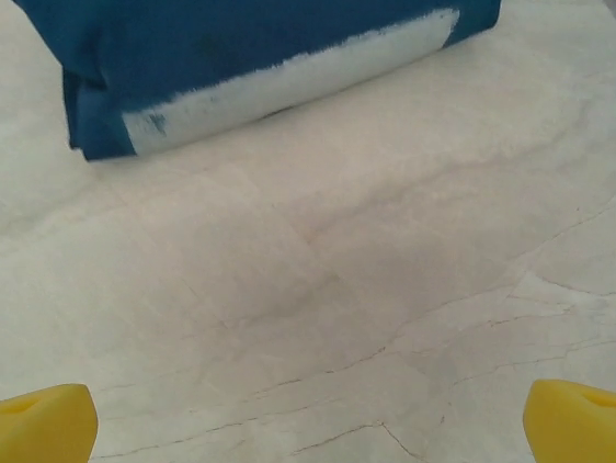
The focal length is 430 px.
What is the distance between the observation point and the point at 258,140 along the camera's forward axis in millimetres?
235

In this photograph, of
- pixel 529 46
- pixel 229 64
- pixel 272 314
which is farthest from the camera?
pixel 529 46

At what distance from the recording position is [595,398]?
7.9cm

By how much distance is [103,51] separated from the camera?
0.690 feet

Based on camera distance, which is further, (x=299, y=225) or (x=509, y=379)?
(x=299, y=225)

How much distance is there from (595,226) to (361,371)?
0.430 ft

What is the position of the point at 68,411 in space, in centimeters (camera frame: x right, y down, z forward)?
(-4.8, 3.6, 8.3)

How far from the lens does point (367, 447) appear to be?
0.549 ft

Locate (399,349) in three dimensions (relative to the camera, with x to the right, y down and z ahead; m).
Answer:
(0.039, 0.050, 0.183)

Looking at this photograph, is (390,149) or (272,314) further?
(390,149)

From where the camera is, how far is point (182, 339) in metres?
0.189

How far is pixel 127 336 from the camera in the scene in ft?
0.626

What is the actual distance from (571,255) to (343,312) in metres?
0.109

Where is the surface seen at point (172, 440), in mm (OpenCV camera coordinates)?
(-55, 85, 171)

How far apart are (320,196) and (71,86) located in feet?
0.474

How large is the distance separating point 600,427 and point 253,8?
216 millimetres

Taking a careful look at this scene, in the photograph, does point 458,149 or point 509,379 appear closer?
point 509,379

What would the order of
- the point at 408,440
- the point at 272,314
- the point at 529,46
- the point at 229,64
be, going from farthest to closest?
the point at 529,46 > the point at 229,64 > the point at 272,314 > the point at 408,440

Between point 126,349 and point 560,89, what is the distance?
0.859ft

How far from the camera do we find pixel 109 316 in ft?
0.641

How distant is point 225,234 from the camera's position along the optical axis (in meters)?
0.211

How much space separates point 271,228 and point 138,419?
0.102m

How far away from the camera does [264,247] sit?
207 mm
